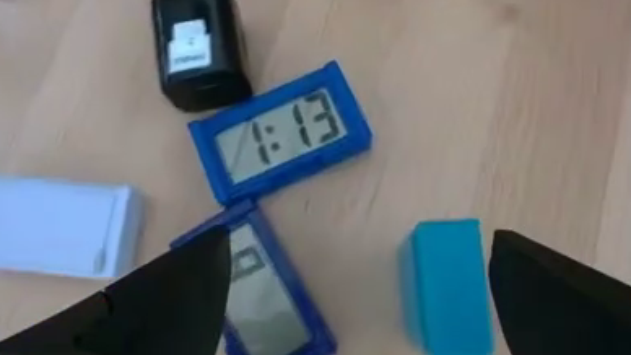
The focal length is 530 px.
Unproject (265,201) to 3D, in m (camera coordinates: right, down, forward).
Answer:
(-0.019, 0.009, 0.204)

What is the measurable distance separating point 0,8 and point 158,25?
9.7 centimetres

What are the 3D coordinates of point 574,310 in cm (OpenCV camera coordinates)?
(3.8, 1.9, 7.8)

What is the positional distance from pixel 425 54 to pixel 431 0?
0.082 feet

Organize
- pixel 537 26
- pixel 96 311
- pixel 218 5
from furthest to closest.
pixel 537 26
pixel 218 5
pixel 96 311

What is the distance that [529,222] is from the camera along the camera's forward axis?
0.197m

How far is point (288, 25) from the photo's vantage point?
22.2 centimetres

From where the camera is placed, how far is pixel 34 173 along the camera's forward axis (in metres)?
0.214

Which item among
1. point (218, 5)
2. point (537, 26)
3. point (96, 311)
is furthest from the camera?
point (537, 26)

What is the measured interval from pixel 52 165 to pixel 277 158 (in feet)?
0.313

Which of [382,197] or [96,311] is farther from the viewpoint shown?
[382,197]

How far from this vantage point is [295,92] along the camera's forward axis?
0.657 ft

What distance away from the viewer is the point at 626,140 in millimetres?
202

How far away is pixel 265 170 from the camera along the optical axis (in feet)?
0.636

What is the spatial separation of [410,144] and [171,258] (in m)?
0.136

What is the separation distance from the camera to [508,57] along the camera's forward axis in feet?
0.696

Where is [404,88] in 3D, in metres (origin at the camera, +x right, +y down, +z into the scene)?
(0.036, -0.036, 0.212)

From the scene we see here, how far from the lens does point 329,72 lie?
7.83 inches

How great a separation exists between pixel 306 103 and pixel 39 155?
11.3 centimetres

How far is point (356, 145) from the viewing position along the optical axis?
19.6cm

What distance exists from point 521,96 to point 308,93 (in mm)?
85

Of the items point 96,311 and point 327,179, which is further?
point 327,179
